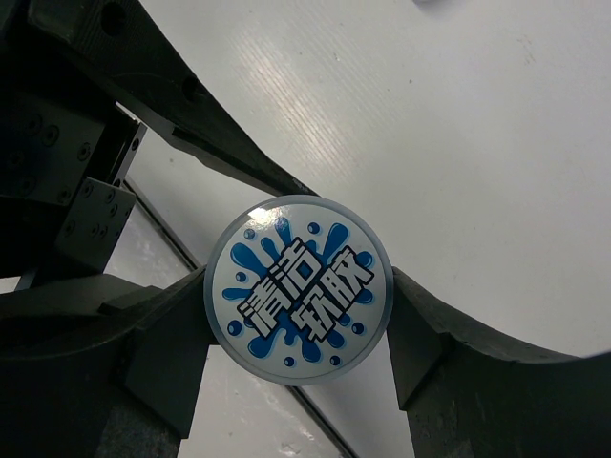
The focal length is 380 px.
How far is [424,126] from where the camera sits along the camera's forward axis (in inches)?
14.40

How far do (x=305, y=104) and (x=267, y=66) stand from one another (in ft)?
0.175

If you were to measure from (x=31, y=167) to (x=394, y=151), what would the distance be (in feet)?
1.029

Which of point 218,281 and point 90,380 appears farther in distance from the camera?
point 218,281

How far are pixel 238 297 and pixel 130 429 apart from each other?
5.2cm

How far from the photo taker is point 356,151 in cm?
37.0

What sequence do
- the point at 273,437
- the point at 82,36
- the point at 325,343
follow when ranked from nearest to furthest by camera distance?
the point at 82,36 < the point at 325,343 < the point at 273,437

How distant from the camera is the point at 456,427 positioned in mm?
72

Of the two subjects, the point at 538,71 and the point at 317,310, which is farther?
the point at 538,71

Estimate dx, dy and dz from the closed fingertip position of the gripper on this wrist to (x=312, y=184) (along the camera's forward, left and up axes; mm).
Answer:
(226, -5, 61)

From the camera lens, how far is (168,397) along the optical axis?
0.096 meters

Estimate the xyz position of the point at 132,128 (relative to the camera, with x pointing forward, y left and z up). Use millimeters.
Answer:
(162, 79, 43)

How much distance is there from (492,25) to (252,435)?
47.7cm

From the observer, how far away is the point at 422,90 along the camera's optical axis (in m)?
0.364

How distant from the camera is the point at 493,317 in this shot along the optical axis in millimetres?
375

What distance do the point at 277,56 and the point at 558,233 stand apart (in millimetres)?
328

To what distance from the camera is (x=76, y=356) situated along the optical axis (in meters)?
0.061

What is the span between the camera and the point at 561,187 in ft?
1.193

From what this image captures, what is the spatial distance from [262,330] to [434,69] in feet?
1.087

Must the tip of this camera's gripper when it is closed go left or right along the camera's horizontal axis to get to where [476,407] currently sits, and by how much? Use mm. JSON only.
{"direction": "right", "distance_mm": 33}

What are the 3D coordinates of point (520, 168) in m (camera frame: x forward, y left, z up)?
(0.364, -0.203, 0.057)

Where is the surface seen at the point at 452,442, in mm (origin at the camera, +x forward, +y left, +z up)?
(76, -28, -44)

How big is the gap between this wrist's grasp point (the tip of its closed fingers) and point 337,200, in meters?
0.232

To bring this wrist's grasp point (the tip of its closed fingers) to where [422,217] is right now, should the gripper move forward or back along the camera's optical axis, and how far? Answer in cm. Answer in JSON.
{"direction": "forward", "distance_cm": 22.2}

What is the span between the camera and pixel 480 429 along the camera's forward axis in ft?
0.209

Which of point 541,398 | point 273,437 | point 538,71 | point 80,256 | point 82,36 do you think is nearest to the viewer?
point 541,398

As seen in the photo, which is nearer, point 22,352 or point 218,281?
point 22,352
